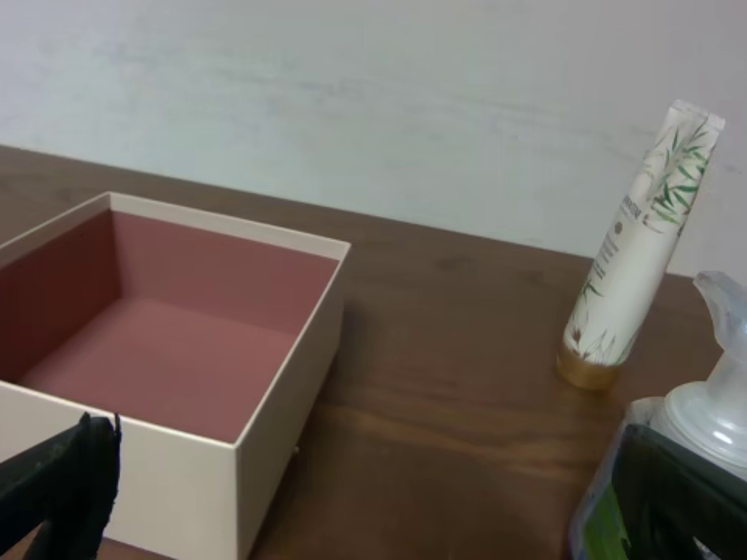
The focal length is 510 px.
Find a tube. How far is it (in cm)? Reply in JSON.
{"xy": [620, 288], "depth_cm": 33.5}
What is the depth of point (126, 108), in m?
0.61
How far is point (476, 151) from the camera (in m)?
0.56
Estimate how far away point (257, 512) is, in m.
0.24
